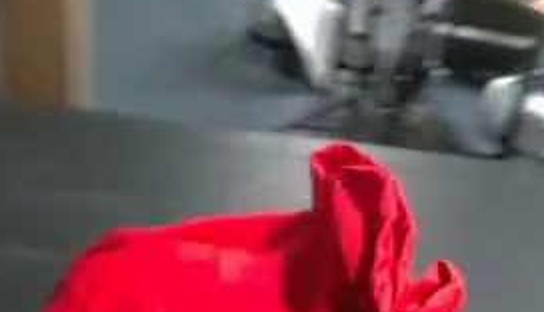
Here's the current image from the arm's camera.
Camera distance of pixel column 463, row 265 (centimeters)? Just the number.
45.2
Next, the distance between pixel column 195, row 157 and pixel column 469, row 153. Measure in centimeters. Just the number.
238.3
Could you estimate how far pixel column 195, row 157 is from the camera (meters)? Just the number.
0.545
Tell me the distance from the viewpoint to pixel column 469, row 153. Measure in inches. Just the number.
108.2
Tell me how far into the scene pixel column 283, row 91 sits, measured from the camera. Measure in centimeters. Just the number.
314.6
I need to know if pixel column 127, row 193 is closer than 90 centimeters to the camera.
Yes.
